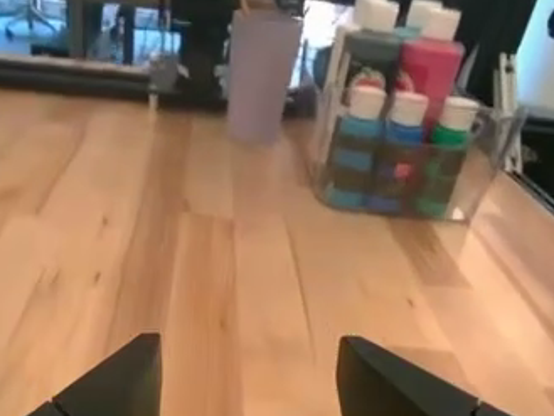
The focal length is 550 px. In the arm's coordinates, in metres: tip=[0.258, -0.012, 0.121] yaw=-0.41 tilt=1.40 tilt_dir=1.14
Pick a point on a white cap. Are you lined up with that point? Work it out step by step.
White cap: pixel (411, 103)
Spot straight below the gripper: below the image
Gap right in the image ≈ 0.165 m
Gap up in the image ≈ 0.363 m
Image right, in the arm's axes = (cos(yaw), sin(yaw)) = (cos(-0.41), sin(-0.41)) = (0.917, -0.399)
Image up, in the arm's axes = (-sin(yaw), cos(yaw)) = (0.399, 0.917)
Move = gap right × image right + gap up × image up = 0.165 × (0.917, -0.399) + 0.363 × (0.399, 0.917) = (0.296, 0.267) m
Target = tip + move = (0.258, -0.012) + (0.296, 0.267) = (0.554, 0.255) m
Length of the move = √(0.296² + 0.267²) = 0.399 m
Lined up (within 0.02 m)? 0.399 ≥ 0.02, so no
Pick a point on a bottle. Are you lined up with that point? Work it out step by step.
Bottle: pixel (430, 53)
Spot straight below the gripper: below the image
Gap right in the image ≈ 0.180 m
Gap up in the image ≈ 0.387 m
Image right, in the arm's axes = (cos(yaw), sin(yaw)) = (cos(-0.41), sin(-0.41)) = (0.917, -0.399)
Image up, in the arm's axes = (-sin(yaw), cos(yaw)) = (0.399, 0.917)
Move = gap right × image right + gap up × image up = 0.180 × (0.917, -0.399) + 0.387 × (0.399, 0.917) = (0.319, 0.283) m
Target = tip + move = (0.258, -0.012) + (0.319, 0.283) = (0.577, 0.271) m
Length of the move = √(0.319² + 0.283²) = 0.426 m
Lined up (within 0.02 m)? 0.426 ≥ 0.02, so no
